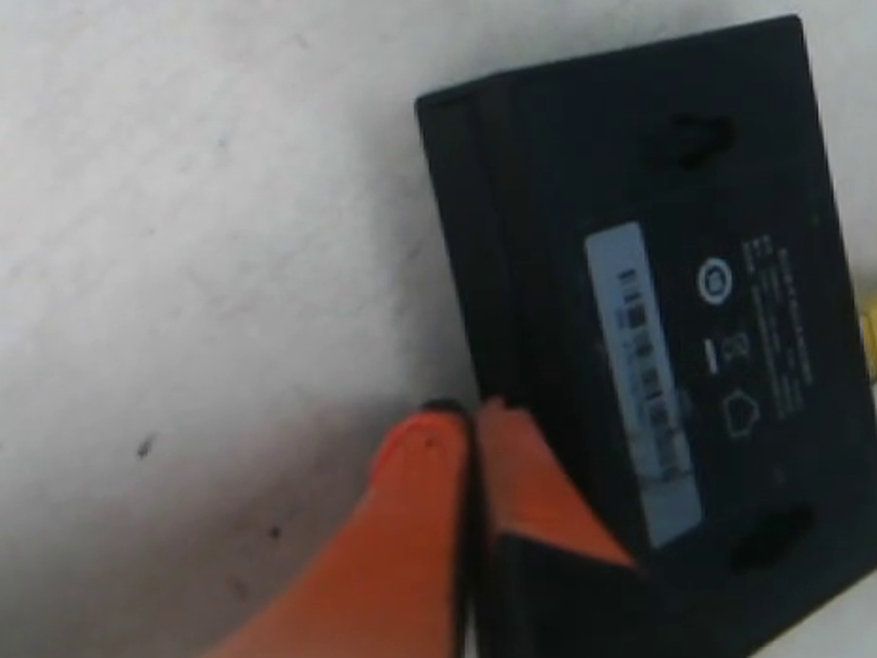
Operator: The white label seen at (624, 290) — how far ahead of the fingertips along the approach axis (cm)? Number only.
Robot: 0.6
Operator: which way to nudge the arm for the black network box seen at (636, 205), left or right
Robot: right
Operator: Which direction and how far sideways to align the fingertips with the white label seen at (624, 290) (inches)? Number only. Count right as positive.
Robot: 0.7
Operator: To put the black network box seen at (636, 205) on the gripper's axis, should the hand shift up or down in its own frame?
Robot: up
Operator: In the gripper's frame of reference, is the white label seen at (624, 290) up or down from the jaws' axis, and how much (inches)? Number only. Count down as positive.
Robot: -0.9
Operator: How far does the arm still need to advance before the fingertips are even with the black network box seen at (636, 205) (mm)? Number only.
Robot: 11
